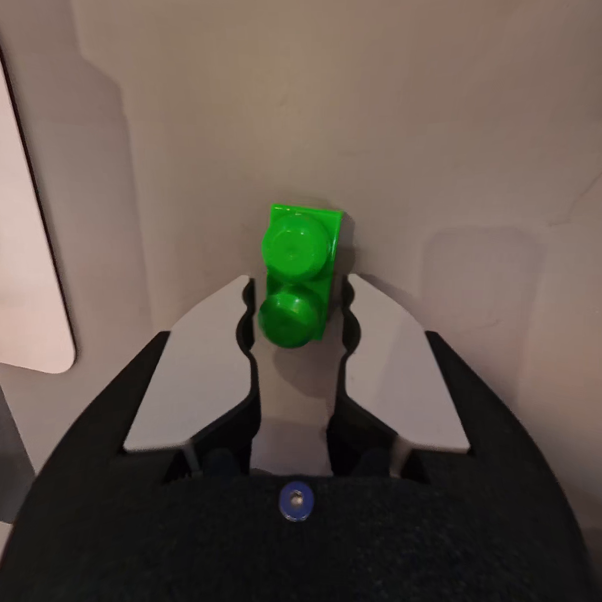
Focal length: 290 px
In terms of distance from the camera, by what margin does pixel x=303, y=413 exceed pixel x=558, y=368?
46 millimeters

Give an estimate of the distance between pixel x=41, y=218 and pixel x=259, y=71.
159 millimeters

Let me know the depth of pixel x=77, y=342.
211 millimeters

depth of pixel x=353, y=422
70 millimeters

